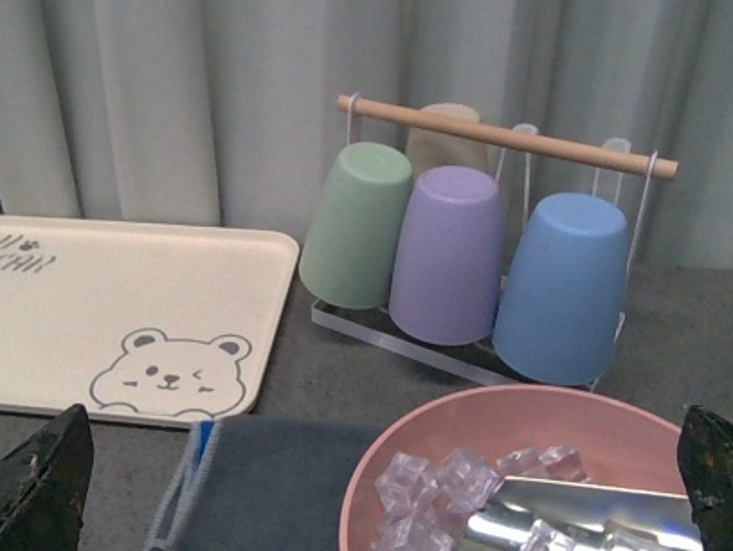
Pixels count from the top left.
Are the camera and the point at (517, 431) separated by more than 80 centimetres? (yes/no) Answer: No
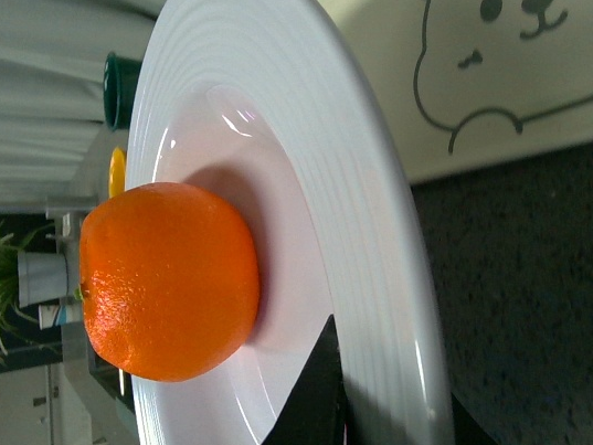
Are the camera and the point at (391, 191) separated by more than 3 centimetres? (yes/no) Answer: Yes
